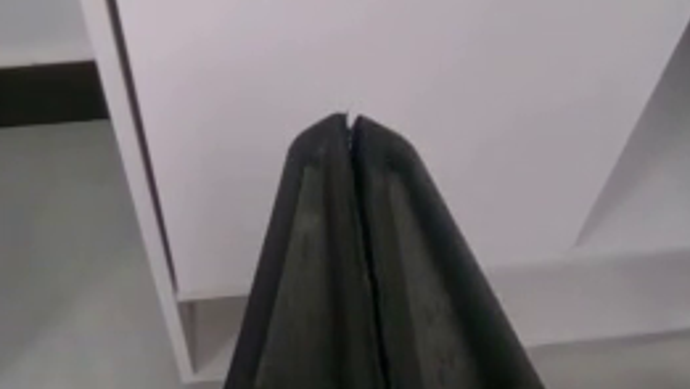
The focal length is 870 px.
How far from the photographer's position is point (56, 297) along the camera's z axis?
1.765ft

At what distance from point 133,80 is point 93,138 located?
32.4 centimetres

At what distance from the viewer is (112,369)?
517mm

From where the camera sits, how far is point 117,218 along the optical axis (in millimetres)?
574

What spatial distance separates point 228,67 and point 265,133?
0.040 meters

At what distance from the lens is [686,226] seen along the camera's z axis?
0.471m

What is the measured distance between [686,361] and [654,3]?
0.317m

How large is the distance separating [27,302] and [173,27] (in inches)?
12.51

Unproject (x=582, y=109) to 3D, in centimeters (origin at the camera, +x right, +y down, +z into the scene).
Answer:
(9.3, -3.4, 35.3)

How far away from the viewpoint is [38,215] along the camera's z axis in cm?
56.8

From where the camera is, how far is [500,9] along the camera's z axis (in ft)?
0.982

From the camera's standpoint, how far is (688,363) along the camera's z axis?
0.557 meters

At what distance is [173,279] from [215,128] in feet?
0.374

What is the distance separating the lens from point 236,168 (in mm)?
345

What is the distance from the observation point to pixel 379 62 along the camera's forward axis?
310mm

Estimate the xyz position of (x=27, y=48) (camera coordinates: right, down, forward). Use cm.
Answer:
(-21.2, -9.7, 56.1)

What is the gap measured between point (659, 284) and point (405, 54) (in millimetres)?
323

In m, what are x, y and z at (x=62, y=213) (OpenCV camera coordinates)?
(-0.191, 0.012, 0.571)
